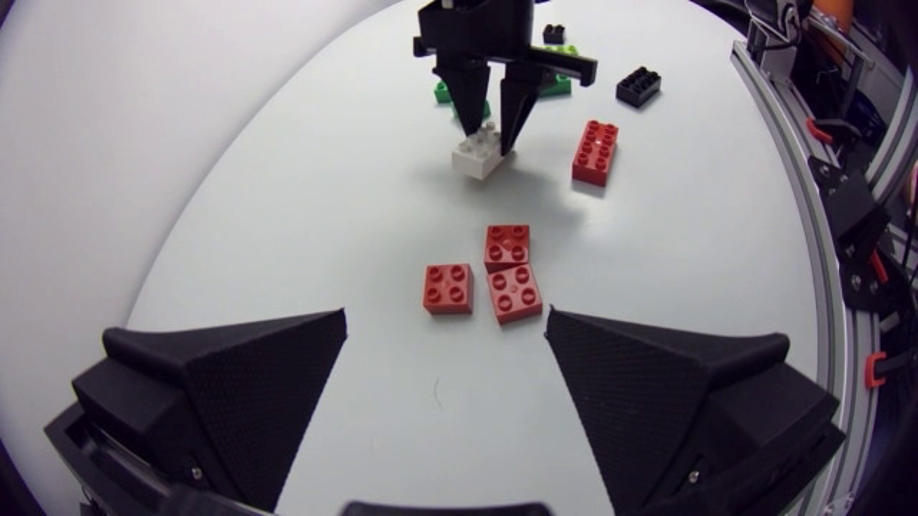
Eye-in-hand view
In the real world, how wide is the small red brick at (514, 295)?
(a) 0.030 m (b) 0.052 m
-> (a) 0.030 m
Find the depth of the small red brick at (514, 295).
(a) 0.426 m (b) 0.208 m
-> (b) 0.208 m
